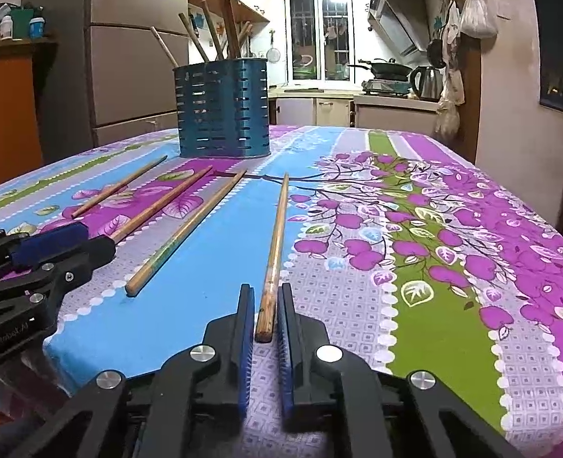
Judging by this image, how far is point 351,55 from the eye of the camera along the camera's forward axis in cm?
308.3

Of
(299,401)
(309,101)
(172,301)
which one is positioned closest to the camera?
(299,401)

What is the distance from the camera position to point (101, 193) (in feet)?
0.97

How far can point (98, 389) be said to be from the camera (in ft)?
0.18

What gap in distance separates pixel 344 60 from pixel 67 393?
3753 mm

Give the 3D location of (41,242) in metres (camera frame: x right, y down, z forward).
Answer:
(-0.154, 0.011, 0.154)

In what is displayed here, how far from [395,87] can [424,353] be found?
2.15m

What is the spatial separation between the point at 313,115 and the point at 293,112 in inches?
8.10

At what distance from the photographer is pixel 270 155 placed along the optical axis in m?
0.43

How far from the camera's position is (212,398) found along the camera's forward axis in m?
0.06

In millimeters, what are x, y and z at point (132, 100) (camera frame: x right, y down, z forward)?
(-525, -452, 932)

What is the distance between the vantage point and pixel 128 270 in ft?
0.52

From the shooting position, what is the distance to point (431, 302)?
0.13 meters

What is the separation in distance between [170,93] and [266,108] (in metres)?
0.92

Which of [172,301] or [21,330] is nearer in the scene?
[21,330]

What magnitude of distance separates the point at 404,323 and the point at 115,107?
3.483 feet

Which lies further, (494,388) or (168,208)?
(168,208)

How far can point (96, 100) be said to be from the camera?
2.569ft

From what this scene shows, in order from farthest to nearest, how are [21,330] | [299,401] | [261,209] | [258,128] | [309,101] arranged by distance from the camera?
[309,101] → [258,128] → [261,209] → [21,330] → [299,401]

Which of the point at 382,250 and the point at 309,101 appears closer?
the point at 382,250

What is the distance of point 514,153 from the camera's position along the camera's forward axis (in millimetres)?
1114

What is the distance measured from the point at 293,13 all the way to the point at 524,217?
3697 mm

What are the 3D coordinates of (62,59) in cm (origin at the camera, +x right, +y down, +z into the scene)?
(-75.8, -58.3, 74.6)
